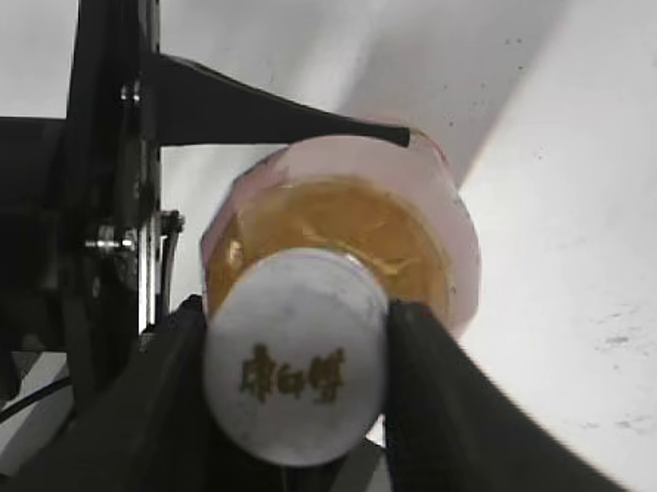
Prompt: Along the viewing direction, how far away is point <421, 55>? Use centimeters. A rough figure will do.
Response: About 30 cm

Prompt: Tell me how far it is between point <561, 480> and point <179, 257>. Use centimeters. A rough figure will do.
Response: About 29 cm

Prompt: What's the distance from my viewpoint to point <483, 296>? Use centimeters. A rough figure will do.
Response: About 32 cm

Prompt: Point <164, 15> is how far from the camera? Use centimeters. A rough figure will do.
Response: About 32 cm

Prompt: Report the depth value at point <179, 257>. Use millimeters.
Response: About 348 mm

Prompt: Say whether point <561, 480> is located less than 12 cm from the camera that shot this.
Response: Yes

